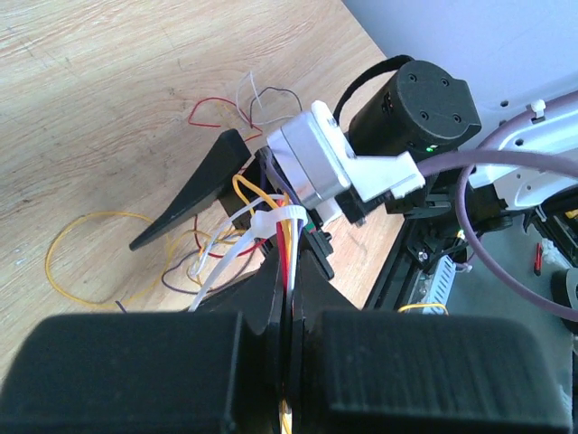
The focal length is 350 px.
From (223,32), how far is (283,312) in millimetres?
486

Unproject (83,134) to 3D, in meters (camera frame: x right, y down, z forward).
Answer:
(-0.195, -0.079, 0.332)

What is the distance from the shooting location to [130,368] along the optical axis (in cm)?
3.1

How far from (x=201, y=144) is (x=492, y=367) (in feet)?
1.312

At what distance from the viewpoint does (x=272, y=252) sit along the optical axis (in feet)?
0.447

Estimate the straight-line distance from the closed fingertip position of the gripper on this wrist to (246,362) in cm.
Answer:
10.8

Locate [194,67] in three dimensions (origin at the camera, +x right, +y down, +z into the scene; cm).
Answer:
(-11.6, -18.4, 42.9)

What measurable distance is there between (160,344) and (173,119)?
0.395 meters

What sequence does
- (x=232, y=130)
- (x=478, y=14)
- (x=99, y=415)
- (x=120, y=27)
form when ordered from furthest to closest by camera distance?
(x=478, y=14) > (x=120, y=27) > (x=232, y=130) > (x=99, y=415)

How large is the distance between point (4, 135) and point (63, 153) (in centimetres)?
4.4

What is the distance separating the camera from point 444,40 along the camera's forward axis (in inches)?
27.02

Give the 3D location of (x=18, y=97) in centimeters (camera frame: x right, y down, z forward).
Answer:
(-24.1, -10.8, 31.1)

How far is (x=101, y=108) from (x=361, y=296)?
37.0cm

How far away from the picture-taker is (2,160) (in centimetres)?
28.9

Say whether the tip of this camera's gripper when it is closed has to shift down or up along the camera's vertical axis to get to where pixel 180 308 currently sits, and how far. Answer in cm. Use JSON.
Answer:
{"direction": "down", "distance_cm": 6.7}

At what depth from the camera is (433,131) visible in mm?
206

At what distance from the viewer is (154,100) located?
38.5cm

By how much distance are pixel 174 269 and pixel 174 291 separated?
0.82 inches

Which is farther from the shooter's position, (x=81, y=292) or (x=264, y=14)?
(x=264, y=14)

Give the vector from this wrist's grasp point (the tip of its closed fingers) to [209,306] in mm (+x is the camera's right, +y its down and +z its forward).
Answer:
(-47, 42, 88)

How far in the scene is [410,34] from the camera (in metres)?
0.710

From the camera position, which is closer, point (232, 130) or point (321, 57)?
point (232, 130)

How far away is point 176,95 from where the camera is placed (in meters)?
0.403

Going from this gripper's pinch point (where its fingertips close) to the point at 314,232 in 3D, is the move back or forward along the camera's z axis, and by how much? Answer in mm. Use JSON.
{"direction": "forward", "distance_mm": 72}

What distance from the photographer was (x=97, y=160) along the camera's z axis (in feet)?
1.088

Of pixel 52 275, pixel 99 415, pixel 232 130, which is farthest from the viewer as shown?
pixel 52 275
